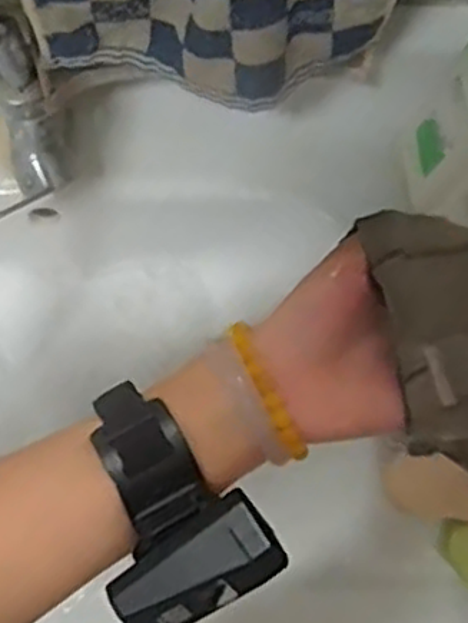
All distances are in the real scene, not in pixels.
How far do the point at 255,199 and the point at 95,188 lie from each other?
0.129m

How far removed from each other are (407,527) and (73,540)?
33.7 cm

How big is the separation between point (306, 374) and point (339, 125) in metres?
0.321

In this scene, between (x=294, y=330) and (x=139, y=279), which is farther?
(x=139, y=279)

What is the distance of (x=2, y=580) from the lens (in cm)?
36.1

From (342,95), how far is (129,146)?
16.6 cm

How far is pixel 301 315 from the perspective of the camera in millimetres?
404

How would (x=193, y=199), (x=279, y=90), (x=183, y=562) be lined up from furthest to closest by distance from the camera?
1. (x=193, y=199)
2. (x=279, y=90)
3. (x=183, y=562)

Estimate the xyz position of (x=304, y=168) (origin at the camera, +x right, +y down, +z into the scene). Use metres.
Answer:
(0.055, -0.113, 0.691)

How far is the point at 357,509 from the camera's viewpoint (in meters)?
0.633

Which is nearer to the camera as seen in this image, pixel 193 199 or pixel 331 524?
pixel 331 524

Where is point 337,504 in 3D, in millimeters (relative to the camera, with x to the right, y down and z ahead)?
(71, 134, 636)

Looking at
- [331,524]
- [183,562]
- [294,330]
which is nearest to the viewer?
[183,562]

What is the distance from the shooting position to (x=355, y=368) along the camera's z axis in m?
0.407

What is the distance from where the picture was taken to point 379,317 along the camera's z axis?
1.334 feet

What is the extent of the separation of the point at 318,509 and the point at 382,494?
50mm

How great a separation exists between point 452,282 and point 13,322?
46.3 cm

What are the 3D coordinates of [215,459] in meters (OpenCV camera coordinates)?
(-0.009, 0.064, 0.393)

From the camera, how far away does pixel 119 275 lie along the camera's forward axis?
775mm

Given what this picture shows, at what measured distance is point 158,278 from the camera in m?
0.803

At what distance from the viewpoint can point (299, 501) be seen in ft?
2.095

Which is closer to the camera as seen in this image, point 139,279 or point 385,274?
point 385,274

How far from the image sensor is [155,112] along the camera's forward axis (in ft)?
2.129
